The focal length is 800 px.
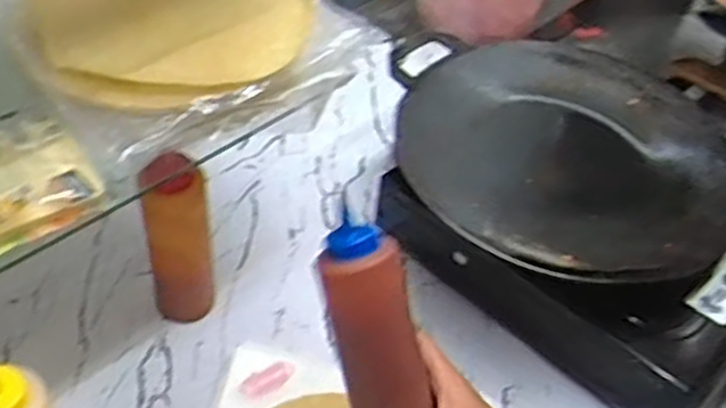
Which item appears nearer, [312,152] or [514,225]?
[514,225]

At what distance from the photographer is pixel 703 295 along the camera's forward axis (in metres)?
0.742

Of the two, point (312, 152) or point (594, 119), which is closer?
point (594, 119)

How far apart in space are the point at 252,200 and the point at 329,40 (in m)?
0.324

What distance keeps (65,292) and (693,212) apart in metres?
0.613

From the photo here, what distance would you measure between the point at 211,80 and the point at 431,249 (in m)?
0.334

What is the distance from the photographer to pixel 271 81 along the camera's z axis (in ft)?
1.879

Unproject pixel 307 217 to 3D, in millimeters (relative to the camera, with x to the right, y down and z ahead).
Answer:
(-62, 15, 882)

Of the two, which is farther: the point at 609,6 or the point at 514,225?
the point at 609,6

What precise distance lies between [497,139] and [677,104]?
0.222 meters

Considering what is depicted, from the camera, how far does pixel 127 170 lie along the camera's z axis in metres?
0.533

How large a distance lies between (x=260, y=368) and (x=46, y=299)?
23.2 cm

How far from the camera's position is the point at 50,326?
0.757 metres

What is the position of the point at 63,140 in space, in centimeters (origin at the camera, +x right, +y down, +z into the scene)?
(-20.5, -4.3, 53.5)

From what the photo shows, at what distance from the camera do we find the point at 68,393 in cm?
71.0

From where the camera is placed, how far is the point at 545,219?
2.454 feet

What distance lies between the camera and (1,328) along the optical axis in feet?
2.435

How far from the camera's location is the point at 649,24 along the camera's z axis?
1.219 meters

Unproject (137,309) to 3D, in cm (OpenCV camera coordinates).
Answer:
(-22.4, 10.4, 77.8)

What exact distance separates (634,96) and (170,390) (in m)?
0.568

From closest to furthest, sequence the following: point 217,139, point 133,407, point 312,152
point 217,139 < point 133,407 < point 312,152

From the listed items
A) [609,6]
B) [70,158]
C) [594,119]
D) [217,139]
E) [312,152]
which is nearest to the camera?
[70,158]

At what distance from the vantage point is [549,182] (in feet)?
2.480
